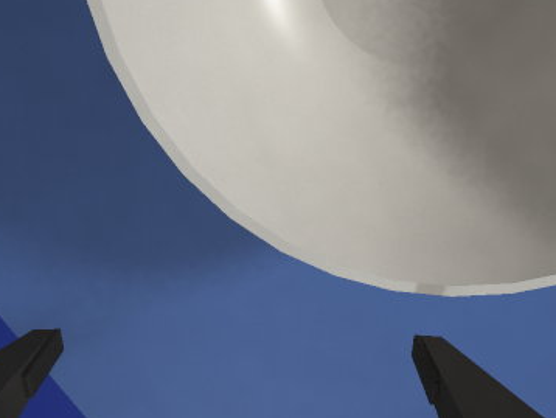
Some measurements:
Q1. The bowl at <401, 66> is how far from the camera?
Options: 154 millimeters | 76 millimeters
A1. 154 millimeters

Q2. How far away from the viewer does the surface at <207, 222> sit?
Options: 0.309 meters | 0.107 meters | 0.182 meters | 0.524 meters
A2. 0.182 meters

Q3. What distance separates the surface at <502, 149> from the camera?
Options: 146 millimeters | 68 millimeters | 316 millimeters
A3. 146 millimeters

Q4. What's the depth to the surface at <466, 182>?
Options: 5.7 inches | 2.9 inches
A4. 5.7 inches

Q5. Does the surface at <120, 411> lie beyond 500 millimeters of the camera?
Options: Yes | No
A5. No

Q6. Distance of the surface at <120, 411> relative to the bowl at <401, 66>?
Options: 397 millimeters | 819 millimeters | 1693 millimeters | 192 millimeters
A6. 192 millimeters

